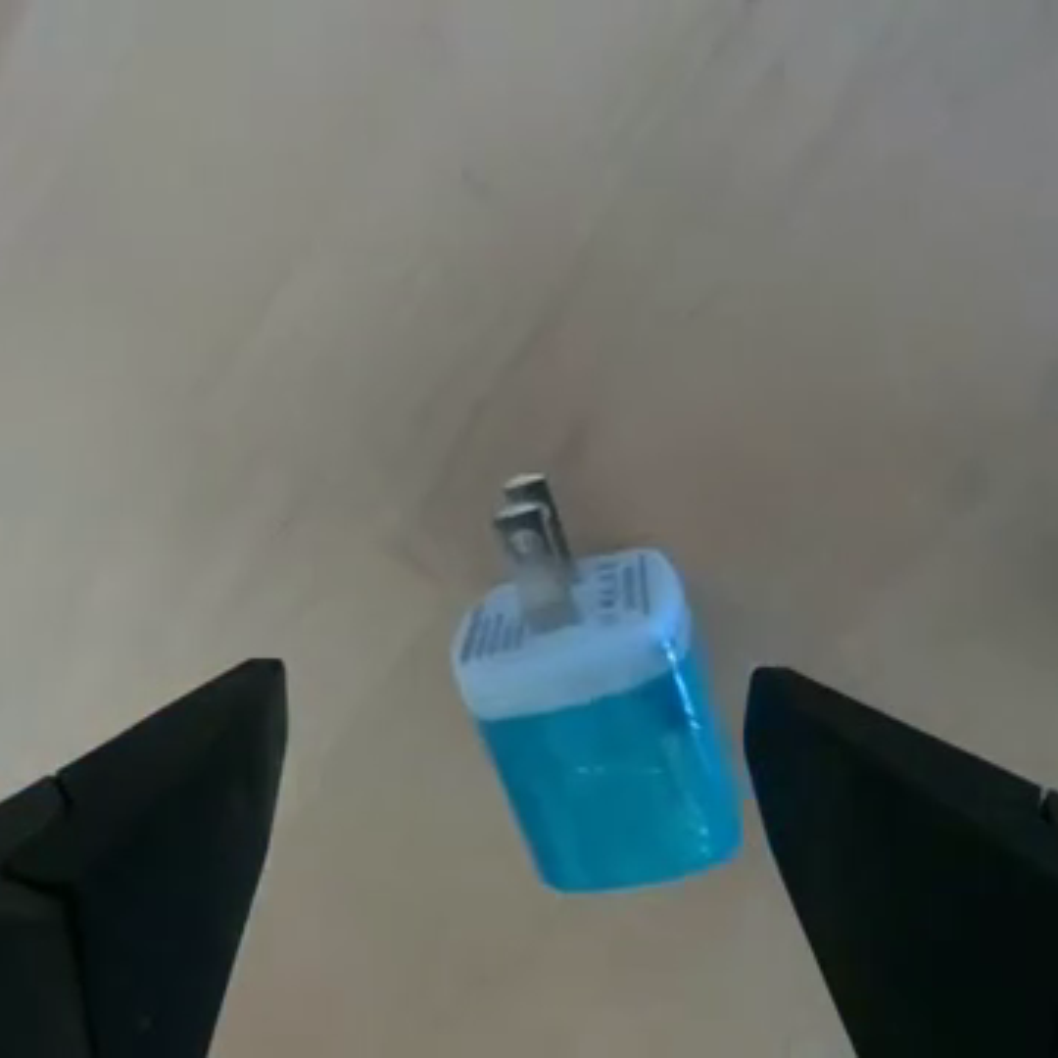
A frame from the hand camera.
How far should the jaws open to grab the small blue plug block at <603, 747>? In inches, please. Return JSON. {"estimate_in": 1.1}
Longest visible extent of the small blue plug block at <603, 747>? In inches, please. Return JSON. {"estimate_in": 2.2}
